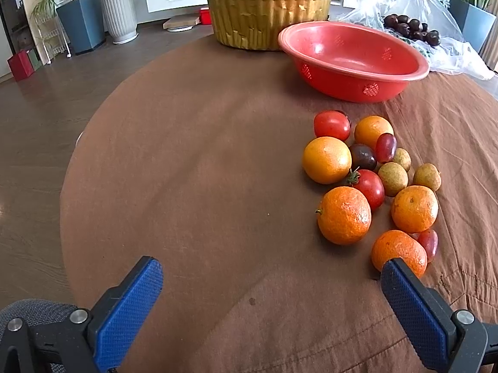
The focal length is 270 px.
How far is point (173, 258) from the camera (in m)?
0.175
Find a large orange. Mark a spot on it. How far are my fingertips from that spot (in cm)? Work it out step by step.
Where the fingertips would meet: pixel (270, 253), depth: about 13.1 cm
Large orange: pixel (342, 212), depth: about 16.4 cm
Forward = object depth - fingertip depth = 16.4 - 13.1 = 3.3 cm
Right of the fingertips: about 4.6 cm
Down from the fingertips: about -1.7 cm
Distance = sqrt(forward^2 + right^2 + down^2) = sqrt(3.3^2 + 4.6^2 + (-1.7)^2) = 5.9 cm
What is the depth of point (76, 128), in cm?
109.1
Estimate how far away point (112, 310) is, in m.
0.067
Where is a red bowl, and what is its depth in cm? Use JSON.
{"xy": [352, 62], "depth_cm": 36.6}
